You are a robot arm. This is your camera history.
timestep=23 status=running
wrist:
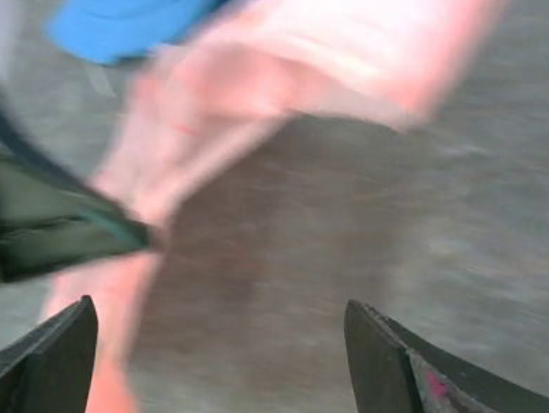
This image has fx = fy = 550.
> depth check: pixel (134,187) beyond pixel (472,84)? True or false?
false
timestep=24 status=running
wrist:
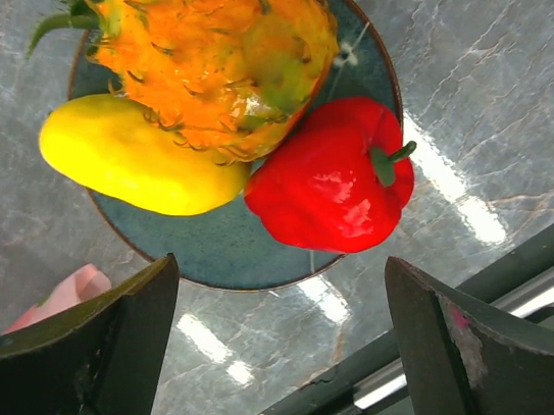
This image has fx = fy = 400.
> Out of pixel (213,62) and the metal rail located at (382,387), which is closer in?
pixel (213,62)
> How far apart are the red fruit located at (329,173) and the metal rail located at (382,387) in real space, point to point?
0.227 metres
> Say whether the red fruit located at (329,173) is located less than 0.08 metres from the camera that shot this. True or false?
false
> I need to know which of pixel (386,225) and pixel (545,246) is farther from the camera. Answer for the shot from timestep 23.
pixel (386,225)
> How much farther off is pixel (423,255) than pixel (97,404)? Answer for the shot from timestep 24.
0.194 metres
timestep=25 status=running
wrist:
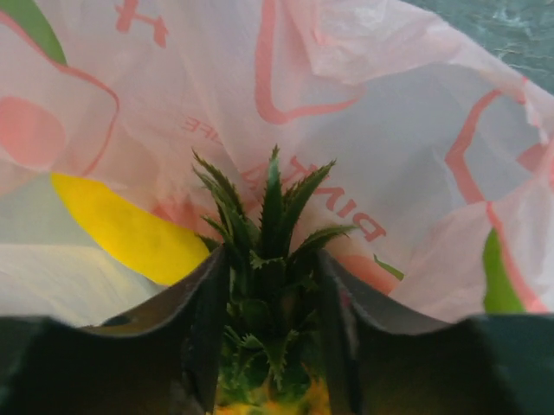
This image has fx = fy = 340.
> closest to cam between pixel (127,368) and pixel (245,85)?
pixel (127,368)
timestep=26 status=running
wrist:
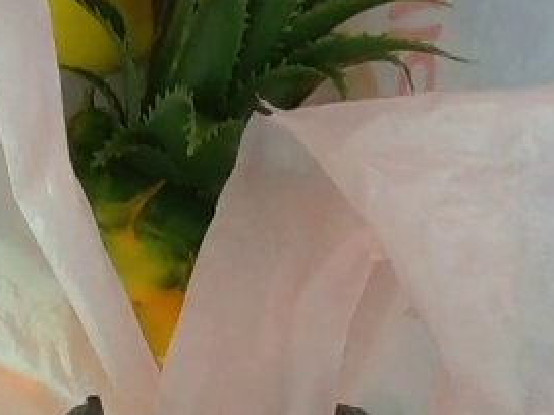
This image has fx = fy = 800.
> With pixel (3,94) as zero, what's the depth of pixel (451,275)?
0.046 metres
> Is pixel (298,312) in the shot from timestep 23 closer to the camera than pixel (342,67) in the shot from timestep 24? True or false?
false
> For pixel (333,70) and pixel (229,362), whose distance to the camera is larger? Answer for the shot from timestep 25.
pixel (333,70)
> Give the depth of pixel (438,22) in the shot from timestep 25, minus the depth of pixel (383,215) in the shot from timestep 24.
0.052 metres
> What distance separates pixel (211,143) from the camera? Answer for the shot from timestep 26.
0.177 metres
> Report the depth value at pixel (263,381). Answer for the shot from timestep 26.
0.151 metres
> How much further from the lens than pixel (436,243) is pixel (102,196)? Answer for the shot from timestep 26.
0.033 metres
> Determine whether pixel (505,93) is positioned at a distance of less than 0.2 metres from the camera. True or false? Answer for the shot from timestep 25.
false
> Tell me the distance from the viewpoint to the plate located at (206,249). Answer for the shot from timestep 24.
0.285 metres
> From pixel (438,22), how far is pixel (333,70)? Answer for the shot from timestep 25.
0.085 metres
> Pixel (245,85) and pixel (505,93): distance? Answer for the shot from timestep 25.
0.195 metres
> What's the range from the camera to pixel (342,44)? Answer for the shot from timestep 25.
0.233 metres
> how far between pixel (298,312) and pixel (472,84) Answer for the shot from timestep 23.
0.211 metres
